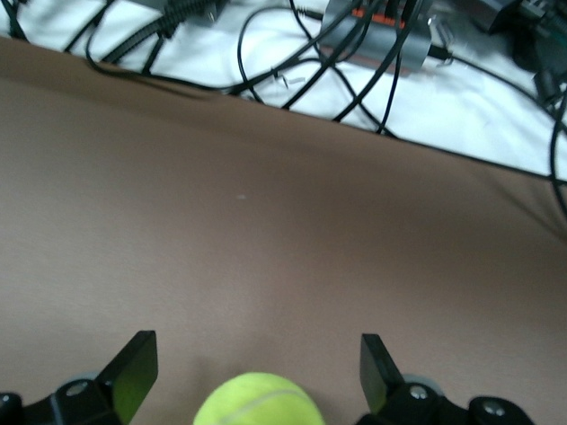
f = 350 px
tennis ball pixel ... column 257, row 403
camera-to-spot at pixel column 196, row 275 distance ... 23.6 cm
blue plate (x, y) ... no blue plate visible
